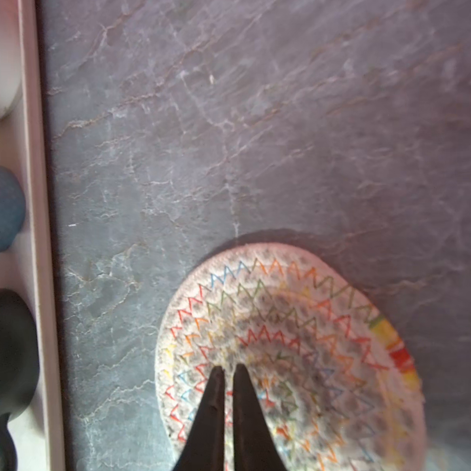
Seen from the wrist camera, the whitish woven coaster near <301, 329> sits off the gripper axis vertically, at 1 centimeter up.
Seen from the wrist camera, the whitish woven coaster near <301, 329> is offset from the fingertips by 3 centimeters right.
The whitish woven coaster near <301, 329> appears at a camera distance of 10 centimeters.
